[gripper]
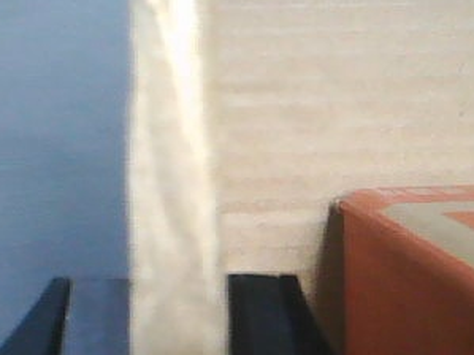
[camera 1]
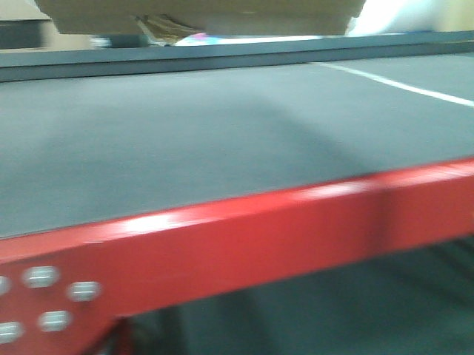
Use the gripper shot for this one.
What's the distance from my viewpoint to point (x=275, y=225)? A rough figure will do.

About 252 mm.

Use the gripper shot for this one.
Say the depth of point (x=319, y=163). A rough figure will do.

About 254 mm.

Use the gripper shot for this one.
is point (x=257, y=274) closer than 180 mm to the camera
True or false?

True.

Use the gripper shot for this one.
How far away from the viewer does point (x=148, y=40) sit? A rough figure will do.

About 75 mm.

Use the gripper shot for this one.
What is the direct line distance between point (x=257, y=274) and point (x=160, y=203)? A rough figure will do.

About 36 mm.

